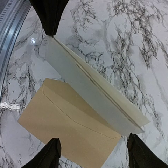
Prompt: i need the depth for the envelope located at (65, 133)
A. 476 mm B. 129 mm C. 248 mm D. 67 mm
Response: C. 248 mm

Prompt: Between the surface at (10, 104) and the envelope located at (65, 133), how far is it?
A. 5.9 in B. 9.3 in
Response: A. 5.9 in

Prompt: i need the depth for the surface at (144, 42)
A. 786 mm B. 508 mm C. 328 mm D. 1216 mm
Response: C. 328 mm

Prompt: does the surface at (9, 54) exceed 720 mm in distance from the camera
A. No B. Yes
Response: A. No

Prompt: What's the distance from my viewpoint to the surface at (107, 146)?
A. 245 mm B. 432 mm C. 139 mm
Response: A. 245 mm

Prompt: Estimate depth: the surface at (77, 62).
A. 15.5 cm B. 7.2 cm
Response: A. 15.5 cm

